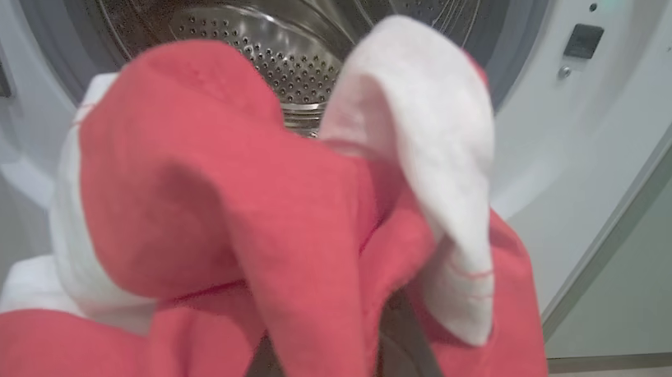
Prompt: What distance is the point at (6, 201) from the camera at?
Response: Approximately 0.321 m

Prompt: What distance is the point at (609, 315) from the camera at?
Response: Approximately 0.473 m

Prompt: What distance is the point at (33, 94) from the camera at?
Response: Approximately 0.286 m

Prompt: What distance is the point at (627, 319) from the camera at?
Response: Approximately 0.482 m

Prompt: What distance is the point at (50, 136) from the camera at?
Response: Approximately 0.308 m

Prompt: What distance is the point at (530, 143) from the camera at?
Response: Approximately 0.327 m

